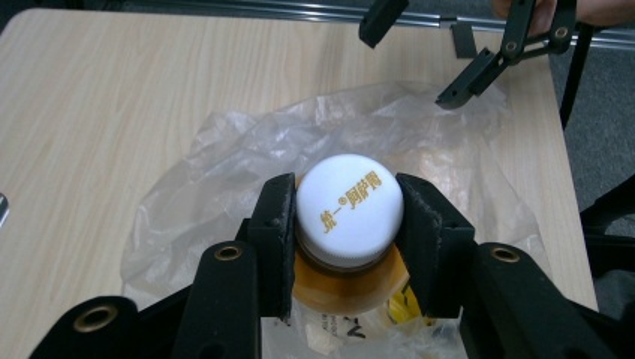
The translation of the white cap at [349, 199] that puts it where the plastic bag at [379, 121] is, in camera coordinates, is 4.3 cm to the right, 5.4 cm up and 18.0 cm forward.
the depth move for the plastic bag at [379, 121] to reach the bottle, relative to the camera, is closer
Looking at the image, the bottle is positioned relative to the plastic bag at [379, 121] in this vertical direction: down.
